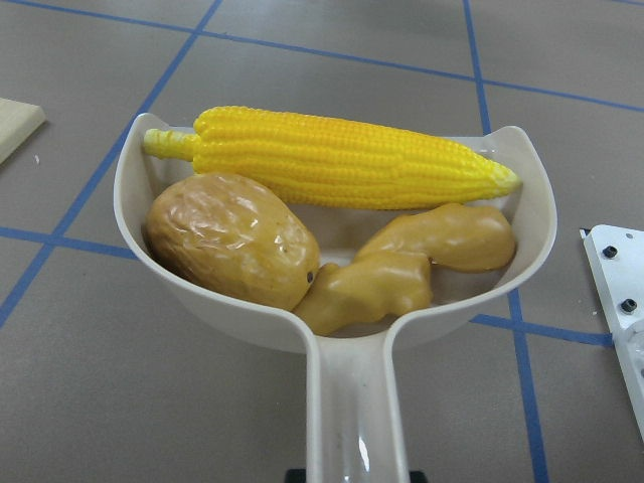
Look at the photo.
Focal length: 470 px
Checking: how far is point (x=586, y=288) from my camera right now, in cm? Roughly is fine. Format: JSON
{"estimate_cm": 43}
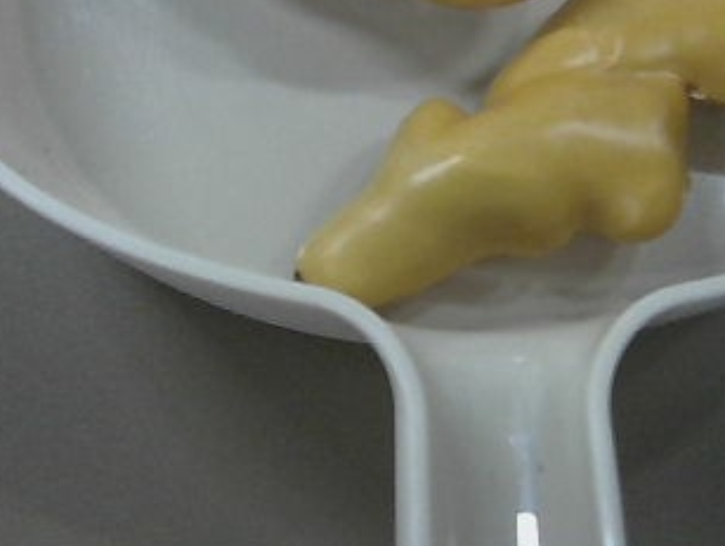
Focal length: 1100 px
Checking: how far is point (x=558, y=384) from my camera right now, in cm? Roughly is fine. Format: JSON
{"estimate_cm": 17}
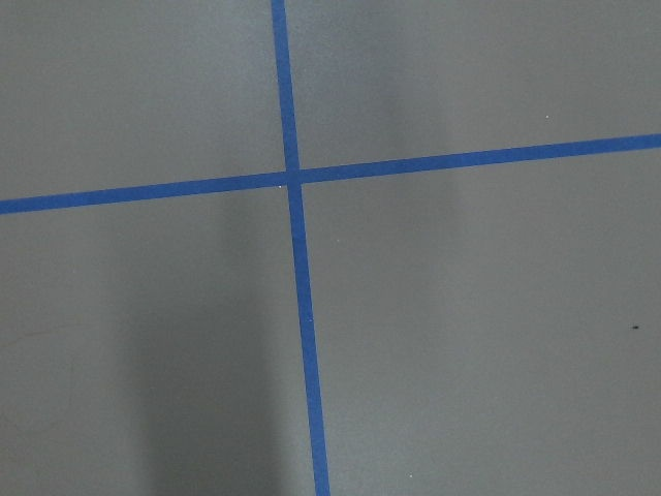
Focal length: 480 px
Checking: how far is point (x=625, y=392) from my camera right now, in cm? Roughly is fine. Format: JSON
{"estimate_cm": 33}
